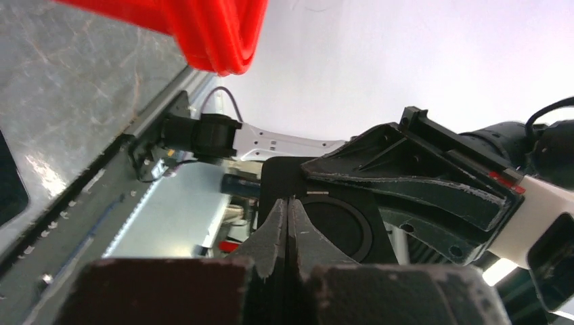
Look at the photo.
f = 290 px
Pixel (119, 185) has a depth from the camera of 44.3 cm.
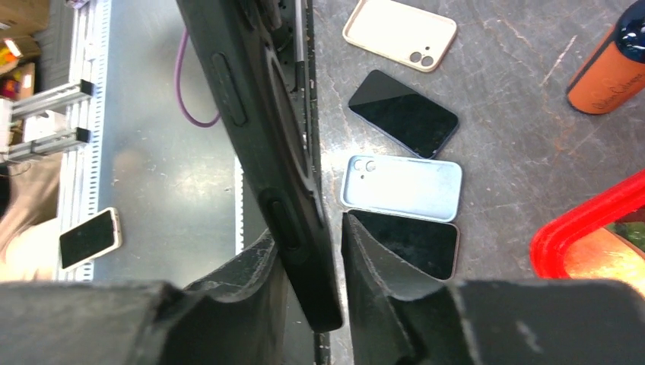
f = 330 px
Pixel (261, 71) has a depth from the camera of 8.3 cm.
